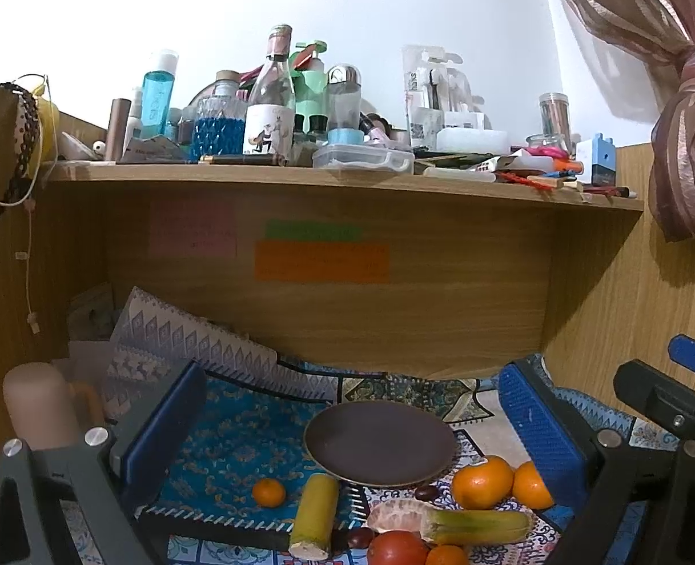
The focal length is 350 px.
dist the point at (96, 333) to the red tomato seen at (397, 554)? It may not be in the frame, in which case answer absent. Around 19.1 inches.
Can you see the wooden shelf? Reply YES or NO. YES
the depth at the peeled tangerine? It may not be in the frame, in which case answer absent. About 11.2 inches from the camera.
